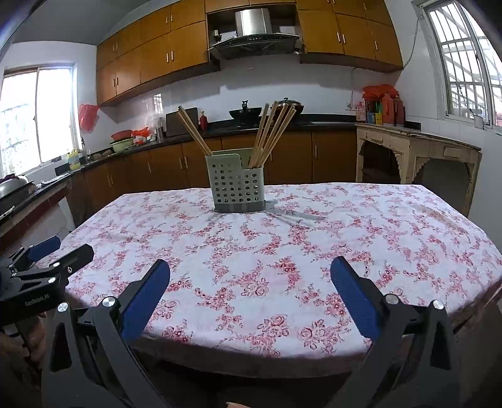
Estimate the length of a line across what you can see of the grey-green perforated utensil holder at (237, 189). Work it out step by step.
Real size: about 12.5 cm
Opposite edges: (210, 183), (263, 178)
Size in pixels = sqrt((263 - 210)^2 + (183 - 178)^2) = 53 px
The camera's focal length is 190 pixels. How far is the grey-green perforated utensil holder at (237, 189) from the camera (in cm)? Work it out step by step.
Depth = focal length * real size / size in pixels = 190 * 12.5 / 53 = 44.8 cm
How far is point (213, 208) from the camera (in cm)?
50.1
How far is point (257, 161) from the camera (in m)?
0.416
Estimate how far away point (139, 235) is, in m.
0.402
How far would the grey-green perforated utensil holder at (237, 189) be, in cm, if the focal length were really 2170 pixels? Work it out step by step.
Depth = focal length * real size / size in pixels = 2170 * 12.5 / 53 = 511.8 cm
